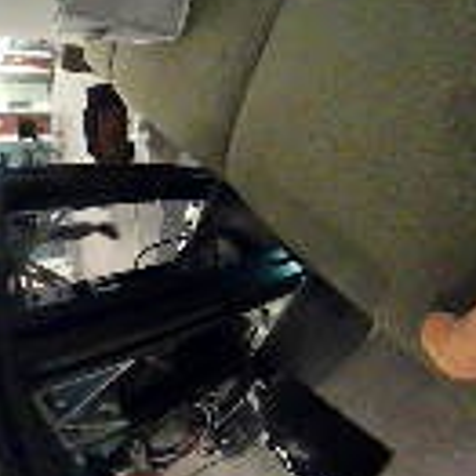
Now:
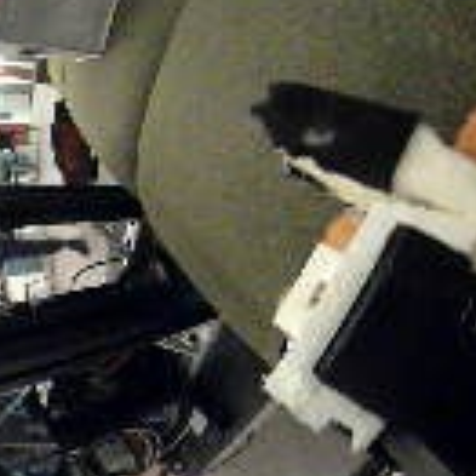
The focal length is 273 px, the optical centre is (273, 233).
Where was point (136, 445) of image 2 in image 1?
[196, 419]
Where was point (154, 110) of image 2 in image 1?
[254, 93]
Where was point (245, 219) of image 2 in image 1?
[371, 191]
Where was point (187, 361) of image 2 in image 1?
[249, 336]
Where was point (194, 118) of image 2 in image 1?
[310, 101]
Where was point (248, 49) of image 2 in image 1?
[372, 46]
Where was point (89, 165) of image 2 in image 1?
[123, 151]
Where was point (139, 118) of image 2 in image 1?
[232, 99]
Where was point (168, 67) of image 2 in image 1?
[271, 53]
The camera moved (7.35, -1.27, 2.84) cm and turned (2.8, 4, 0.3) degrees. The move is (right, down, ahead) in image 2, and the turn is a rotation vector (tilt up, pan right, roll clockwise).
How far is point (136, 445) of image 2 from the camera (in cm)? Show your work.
Match in image 1: (196, 419)
Lens distortion: too large to triangulate
Depth ≈ 42.0 cm
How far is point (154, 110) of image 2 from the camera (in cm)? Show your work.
Match in image 1: (254, 93)
Lens distortion: too large to triangulate
Depth ≈ 23.2 cm
